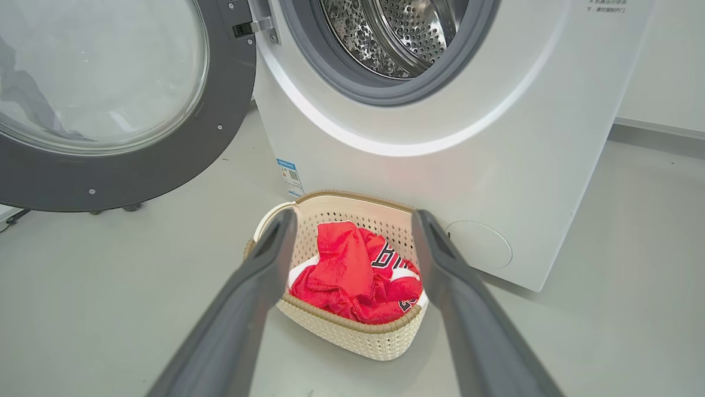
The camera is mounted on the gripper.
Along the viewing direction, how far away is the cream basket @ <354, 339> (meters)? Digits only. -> 0.362
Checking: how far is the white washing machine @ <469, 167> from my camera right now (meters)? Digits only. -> 0.397
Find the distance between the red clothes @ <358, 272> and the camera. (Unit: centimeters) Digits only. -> 41.4
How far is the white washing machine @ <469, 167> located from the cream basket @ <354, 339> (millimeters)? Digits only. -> 269
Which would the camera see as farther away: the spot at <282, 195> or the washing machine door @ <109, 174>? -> spot at <282, 195>
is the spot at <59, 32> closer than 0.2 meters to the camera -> No
